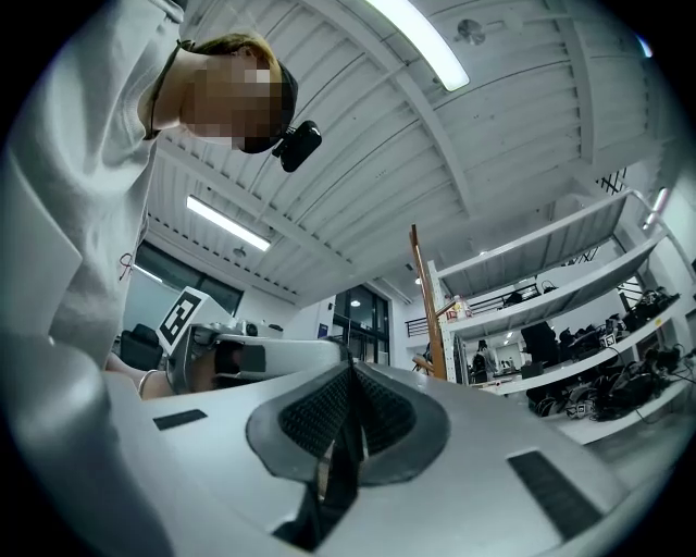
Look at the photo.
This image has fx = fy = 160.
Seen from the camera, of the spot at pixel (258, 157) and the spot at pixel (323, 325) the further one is the spot at pixel (323, 325).
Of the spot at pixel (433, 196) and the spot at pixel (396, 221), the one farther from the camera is the spot at pixel (396, 221).
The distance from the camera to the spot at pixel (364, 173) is 1.6 m.
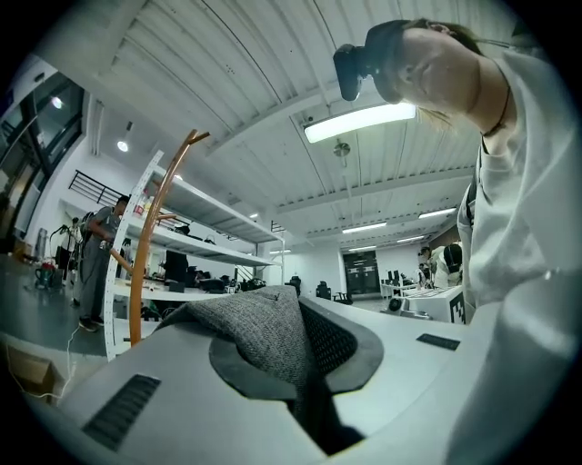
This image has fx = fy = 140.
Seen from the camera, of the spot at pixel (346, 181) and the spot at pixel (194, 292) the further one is the spot at pixel (346, 181).
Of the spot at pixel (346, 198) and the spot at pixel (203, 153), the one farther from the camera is the spot at pixel (346, 198).
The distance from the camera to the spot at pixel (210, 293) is 1.0 m.
